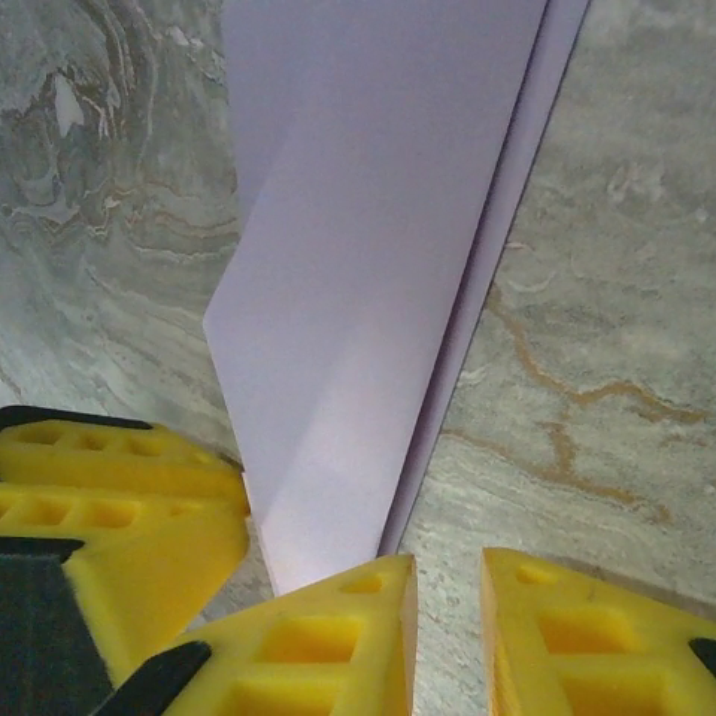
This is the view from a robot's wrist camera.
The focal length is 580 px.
The plane at (367,224) lies roughly 64 mm from the fingertips.
